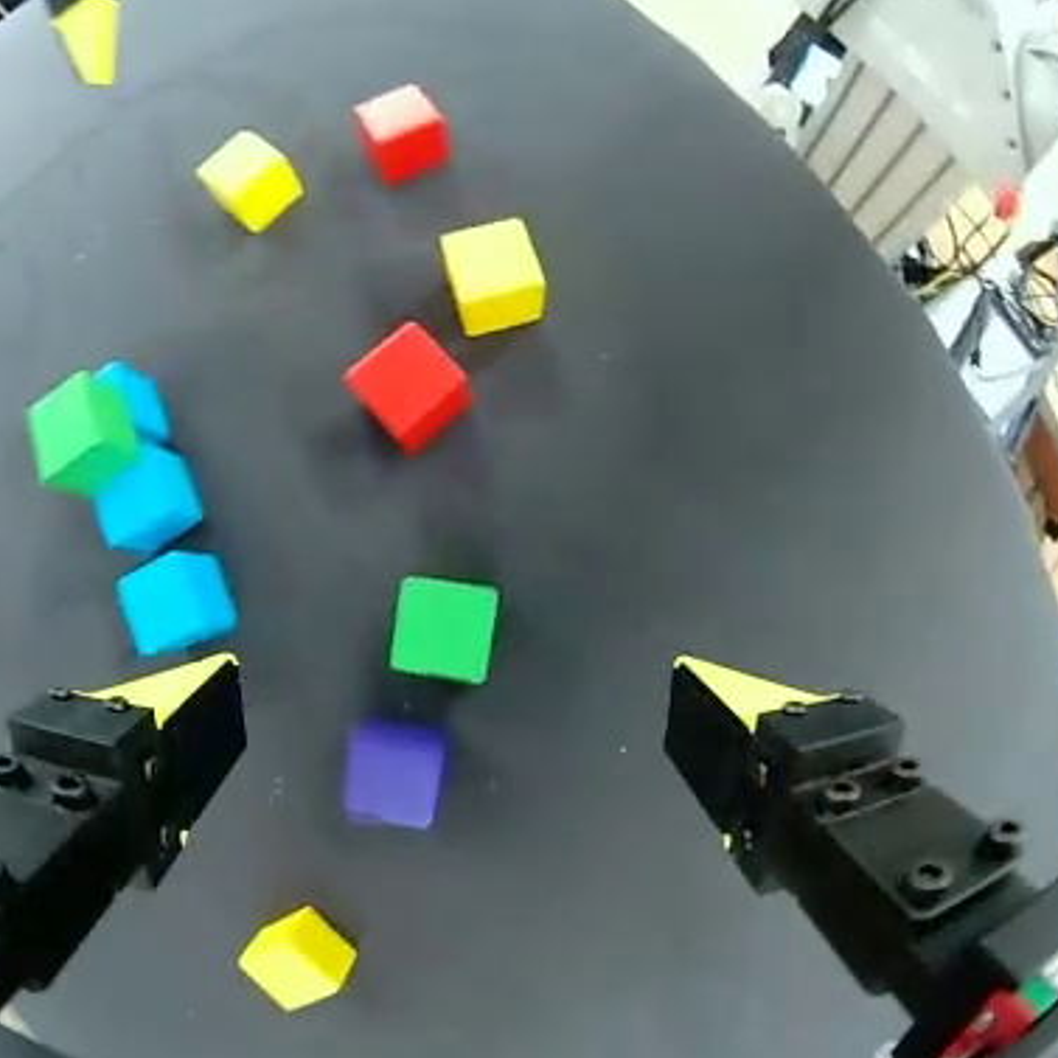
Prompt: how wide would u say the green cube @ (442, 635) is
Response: Around 3.0cm.

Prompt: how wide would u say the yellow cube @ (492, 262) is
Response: Around 3.2cm.

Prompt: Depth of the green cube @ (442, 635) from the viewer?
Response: Around 17.8cm.

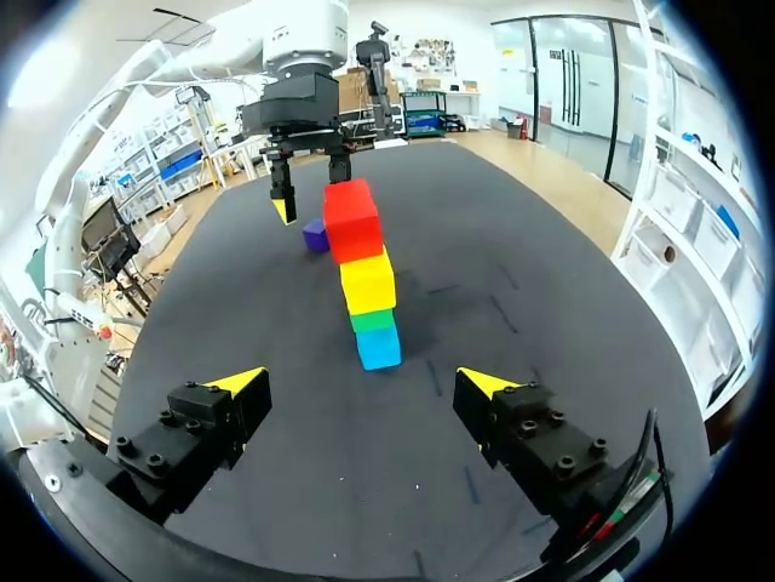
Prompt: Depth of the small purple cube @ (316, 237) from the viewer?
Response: Around 30.7cm.

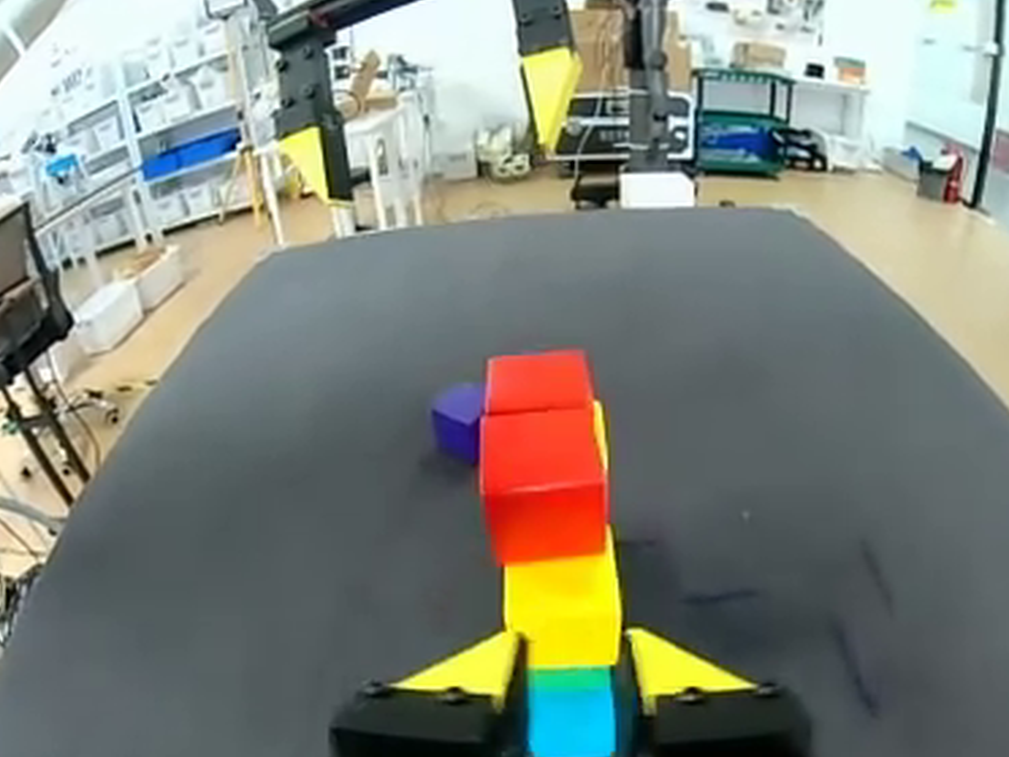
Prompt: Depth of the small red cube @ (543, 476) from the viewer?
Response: Around 13.7cm.

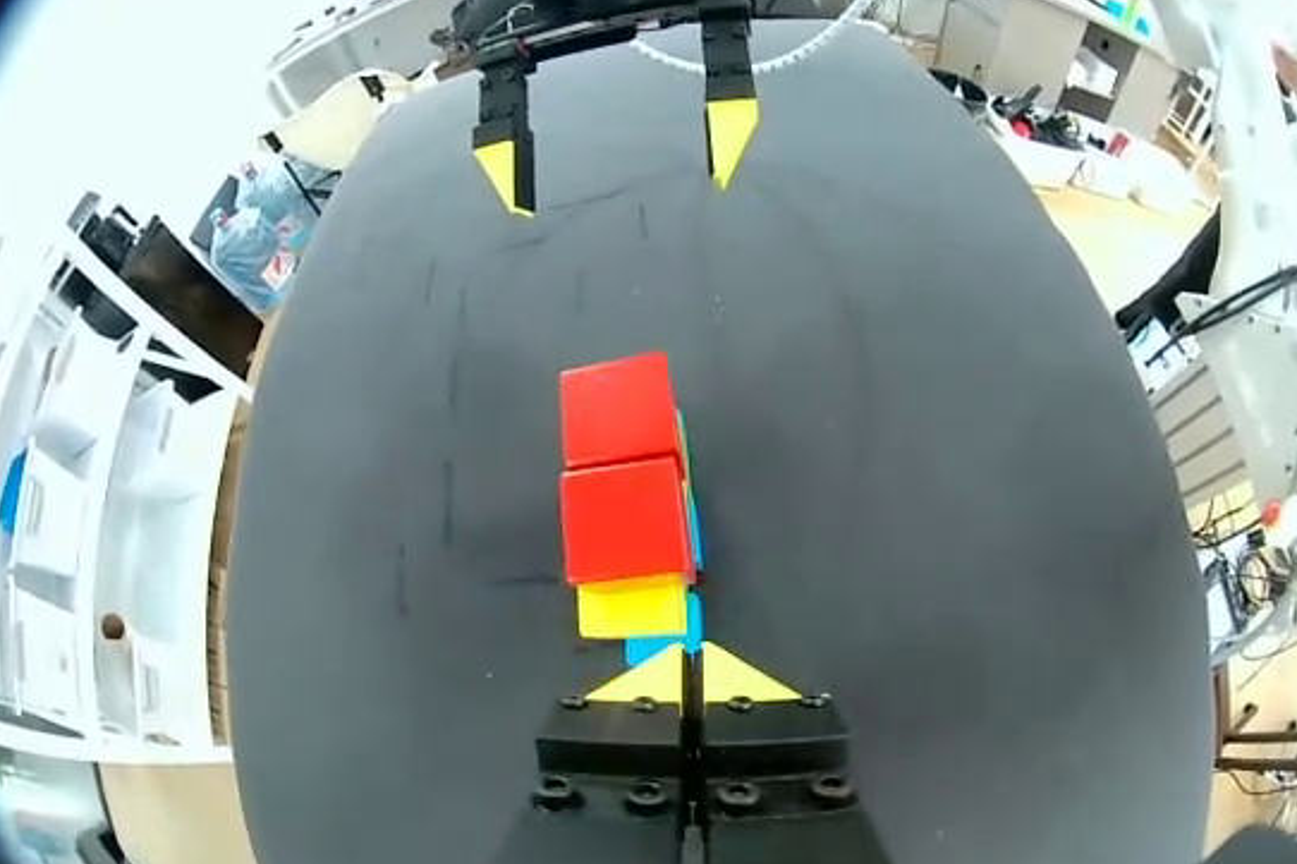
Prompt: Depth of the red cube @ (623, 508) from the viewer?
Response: Around 12.5cm.

